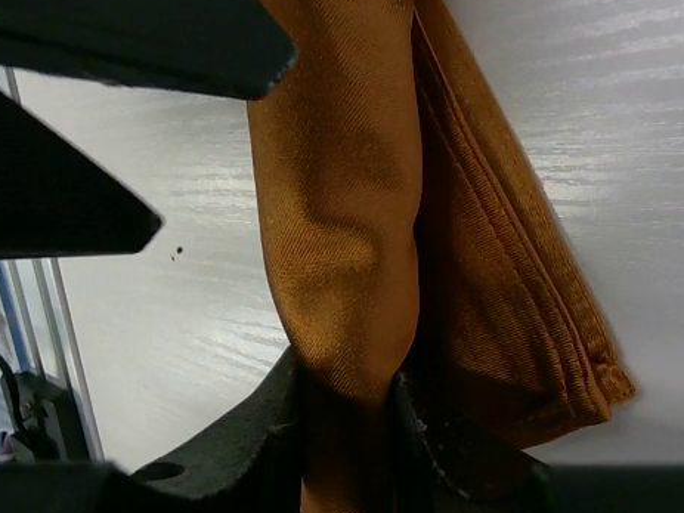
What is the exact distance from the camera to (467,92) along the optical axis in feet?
0.38

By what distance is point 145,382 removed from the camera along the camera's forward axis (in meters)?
0.24

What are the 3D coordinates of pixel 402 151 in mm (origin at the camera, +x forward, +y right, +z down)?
(113, 12, -20)

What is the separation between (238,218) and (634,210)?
0.364 feet

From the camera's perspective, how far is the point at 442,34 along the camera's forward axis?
0.12m

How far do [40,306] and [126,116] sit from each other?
0.442 feet

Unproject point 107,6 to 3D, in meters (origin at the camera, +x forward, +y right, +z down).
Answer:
(0.070, -0.028, -0.029)

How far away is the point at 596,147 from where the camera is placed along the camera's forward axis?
10.6 cm

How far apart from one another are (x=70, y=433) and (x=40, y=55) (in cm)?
27.2

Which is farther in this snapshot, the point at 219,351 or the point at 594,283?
the point at 219,351

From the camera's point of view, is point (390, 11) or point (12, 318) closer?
point (390, 11)

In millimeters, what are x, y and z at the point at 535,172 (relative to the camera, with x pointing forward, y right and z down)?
(114, 38, -17)

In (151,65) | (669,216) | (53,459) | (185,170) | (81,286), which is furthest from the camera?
(53,459)

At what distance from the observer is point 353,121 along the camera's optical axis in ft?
0.36

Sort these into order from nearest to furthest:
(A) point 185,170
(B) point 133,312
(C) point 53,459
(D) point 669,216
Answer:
(D) point 669,216 < (A) point 185,170 < (B) point 133,312 < (C) point 53,459

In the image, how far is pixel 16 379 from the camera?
0.32 meters

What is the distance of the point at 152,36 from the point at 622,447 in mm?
113

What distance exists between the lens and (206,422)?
0.22 m

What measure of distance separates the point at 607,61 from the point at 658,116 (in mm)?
13

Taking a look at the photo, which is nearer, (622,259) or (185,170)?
(622,259)

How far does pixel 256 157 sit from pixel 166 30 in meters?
0.05

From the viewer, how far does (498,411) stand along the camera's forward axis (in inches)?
4.96

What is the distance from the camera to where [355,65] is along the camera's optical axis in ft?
0.35
